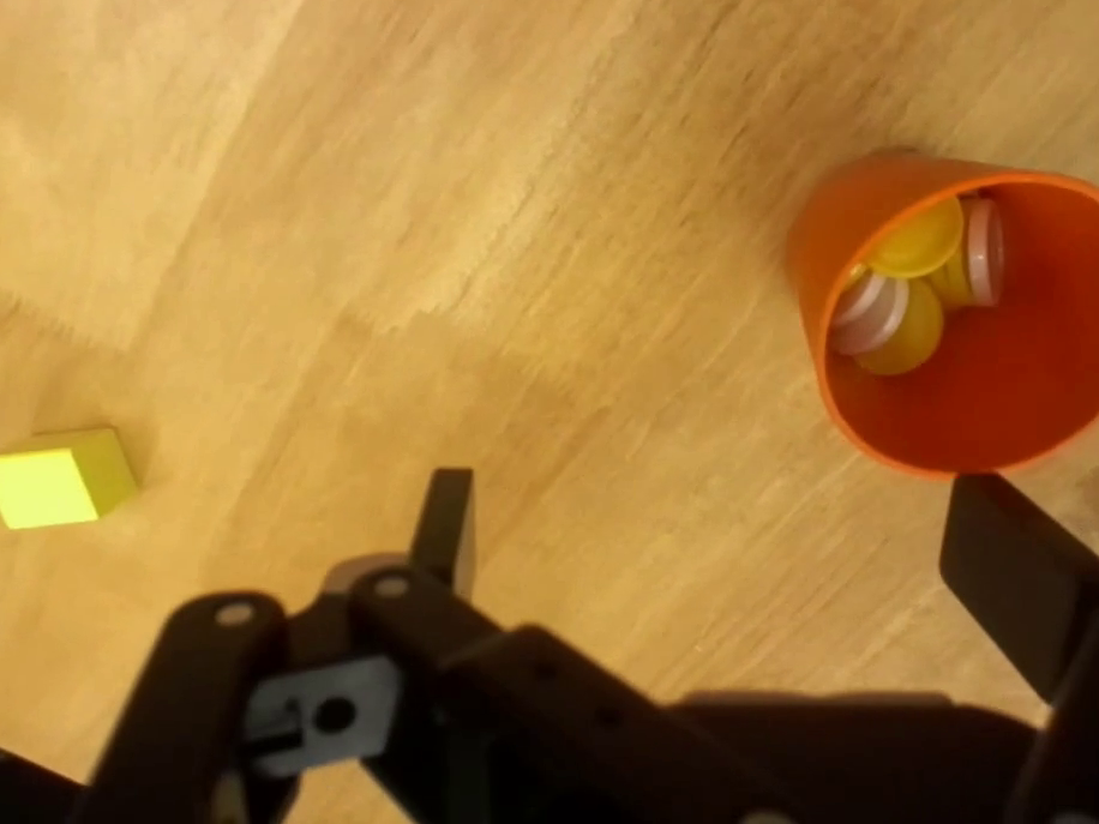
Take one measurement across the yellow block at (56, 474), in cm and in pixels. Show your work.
Real span ≈ 3.2 cm
Opposite edges: (51, 434), (64, 524)
Span in the image = √((64 - 51)² + (524 - 434)²) = 91 px
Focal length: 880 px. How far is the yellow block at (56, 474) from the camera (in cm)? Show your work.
Distance from the camera = focal length × real span / span in the image = 880 × 3.2 / 91 = 30.9 cm
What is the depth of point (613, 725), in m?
0.084
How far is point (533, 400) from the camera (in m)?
0.312
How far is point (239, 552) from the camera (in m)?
0.347
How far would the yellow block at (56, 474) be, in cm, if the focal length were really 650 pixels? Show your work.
Distance from the camera = focal length × real span / span in the image = 650 × 3.2 / 91 = 22.9 cm
